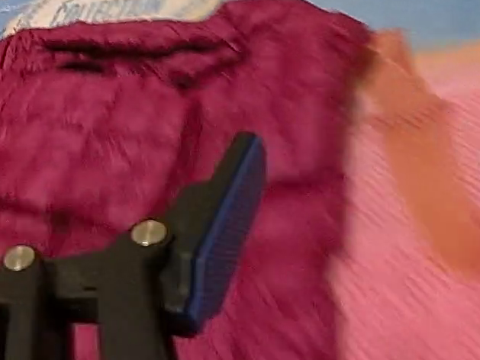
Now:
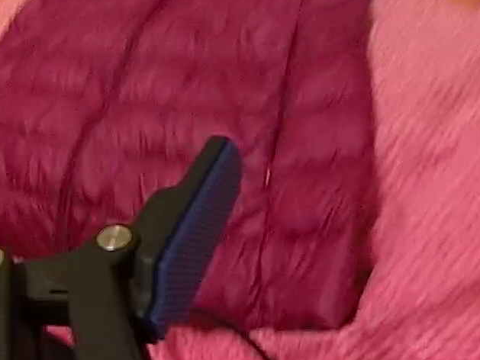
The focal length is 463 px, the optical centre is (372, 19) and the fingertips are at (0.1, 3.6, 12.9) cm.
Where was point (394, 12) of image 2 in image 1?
[369, 304]
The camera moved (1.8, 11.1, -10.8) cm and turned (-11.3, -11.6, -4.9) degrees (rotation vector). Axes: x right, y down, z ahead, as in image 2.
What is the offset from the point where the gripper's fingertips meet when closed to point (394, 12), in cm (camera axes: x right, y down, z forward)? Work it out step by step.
Same point in image 1: (369, 304)
Lens distortion: too large to triangulate
Depth by eye ≈ 36.1 cm
Right of the camera = (x - centre x) × depth / focal length = (394 - 372) × 36.1 / 463 = 1.7 cm
Down from the camera = (y - centre y) × depth / focal length = (12 - 19) × 36.1 / 463 = -0.5 cm
Offset = (right, down, depth) - fingertips = (1.7, -0.5, 36.1) - (0.1, 3.6, 12.9) = (1.6, -4.1, 23.2) cm
Would closing now pinch that exact spot? no
